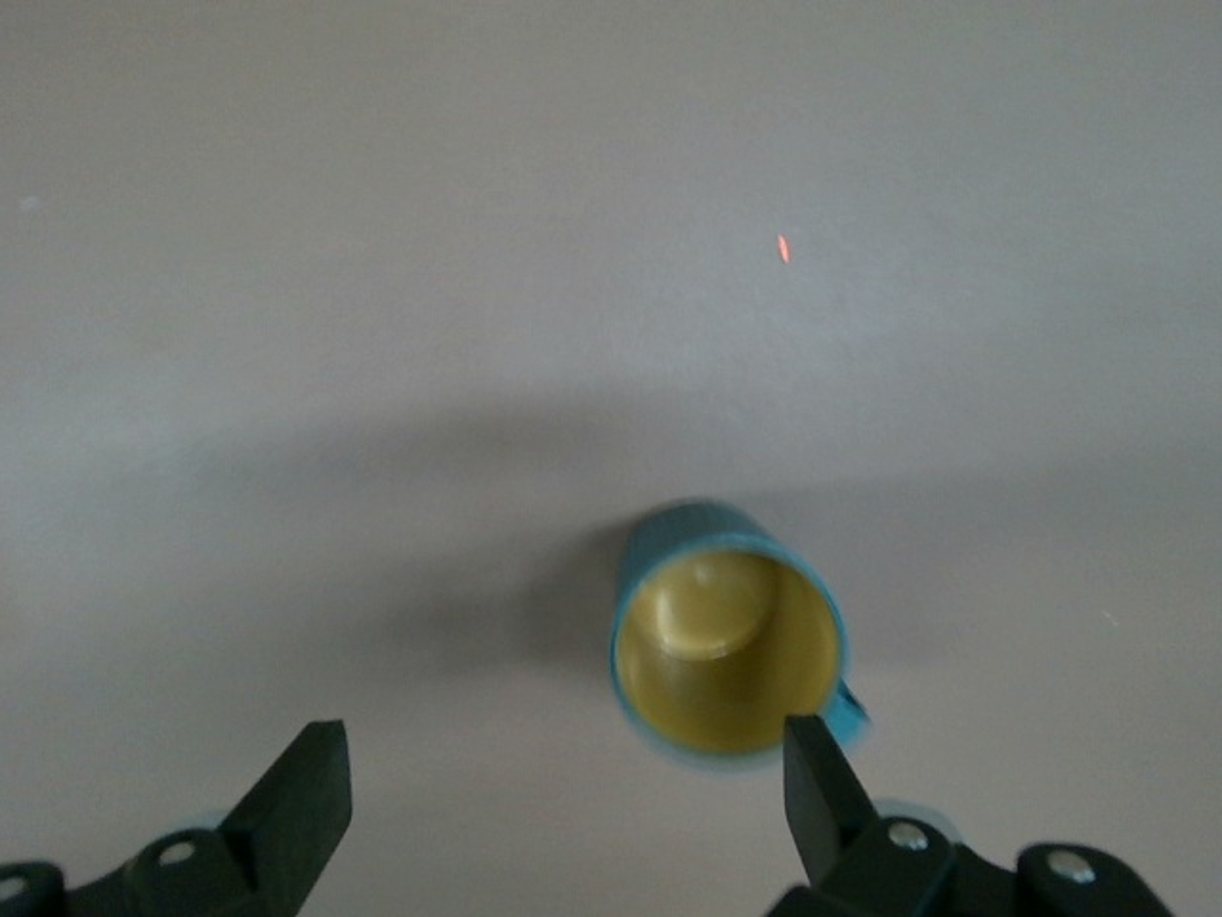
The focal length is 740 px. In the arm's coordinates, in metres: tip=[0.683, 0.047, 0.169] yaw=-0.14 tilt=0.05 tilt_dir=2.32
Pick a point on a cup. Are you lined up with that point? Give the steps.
Cup: at (728, 631)
Spot straight below the gripper: (604, 559)
Offset right in the image ≈ 0.057 m
Offset up in the image ≈ -0.033 m
Image right, in the arm's axes = (cos(yaw), sin(yaw)) = (cos(-0.14), sin(-0.14)) = (0.990, -0.140)
Image up, in the arm's axes = (-sin(yaw), cos(yaw)) = (0.140, 0.990)
Move = offset right × image right + offset up × image up = 0.057 × (0.990, -0.140) + (-0.033) × (0.140, 0.990) = (0.052, -0.041) m
New position = tip + move = (0.683, 0.047) + (0.052, -0.041) = (0.735, 0.006) m
Length of the move = √(0.052² + (-0.041)²) = 0.066 m
Lined up (within 0.02 m)? 0.066 ≥ 0.02, so no
